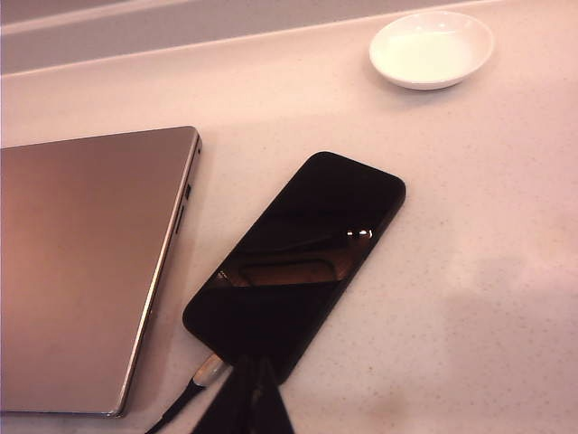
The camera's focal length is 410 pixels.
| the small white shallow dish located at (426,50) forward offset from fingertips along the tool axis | 34 cm |
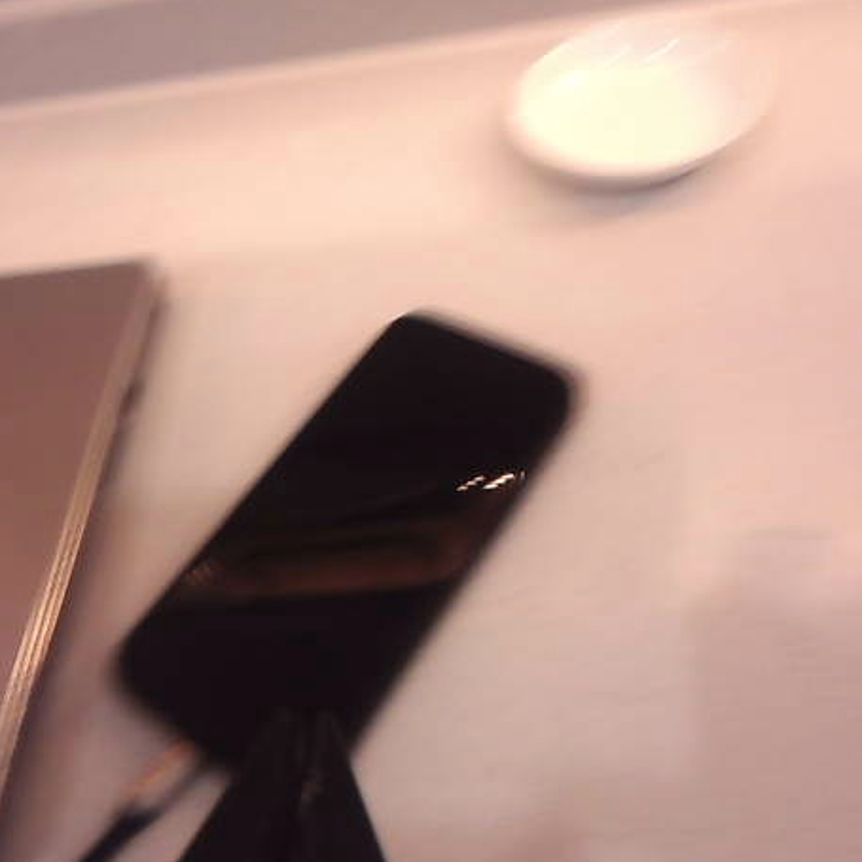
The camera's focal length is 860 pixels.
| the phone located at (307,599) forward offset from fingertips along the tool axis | 13 cm |
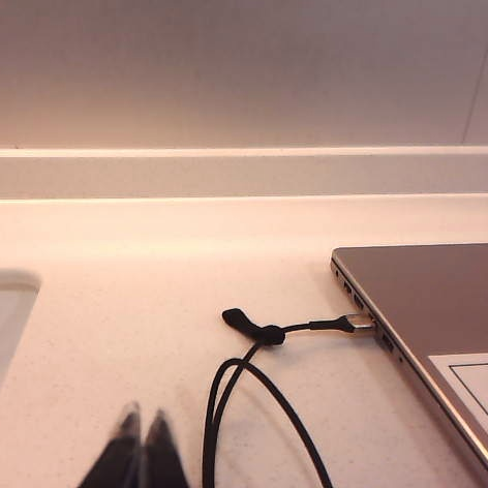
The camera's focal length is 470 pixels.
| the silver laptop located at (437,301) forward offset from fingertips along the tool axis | 19 cm |
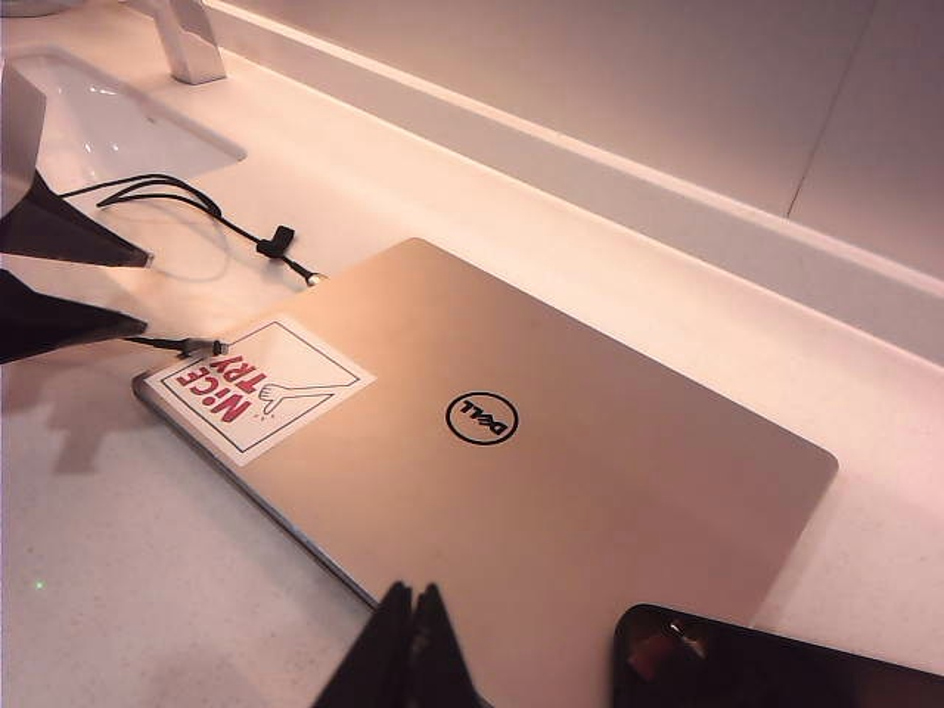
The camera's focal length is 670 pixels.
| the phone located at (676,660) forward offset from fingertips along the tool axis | 10 cm |
